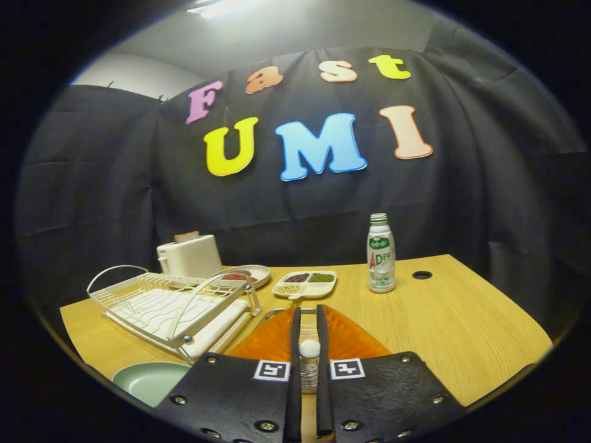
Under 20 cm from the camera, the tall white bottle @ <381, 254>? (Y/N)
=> N
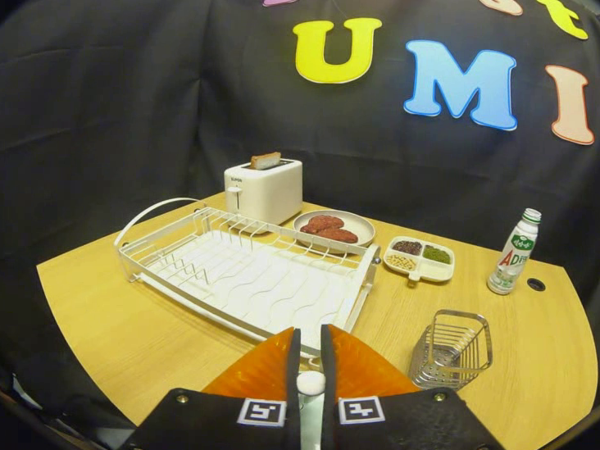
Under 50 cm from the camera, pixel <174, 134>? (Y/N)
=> N
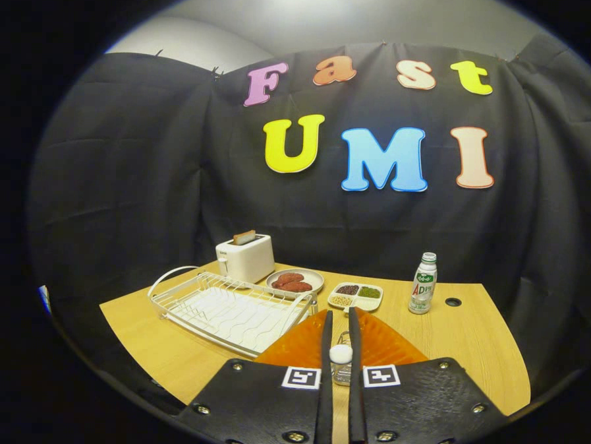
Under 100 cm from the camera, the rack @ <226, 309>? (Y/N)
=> Y
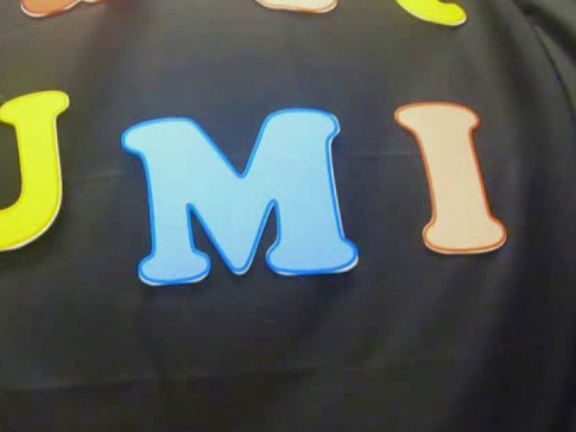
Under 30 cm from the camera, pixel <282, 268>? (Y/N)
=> N
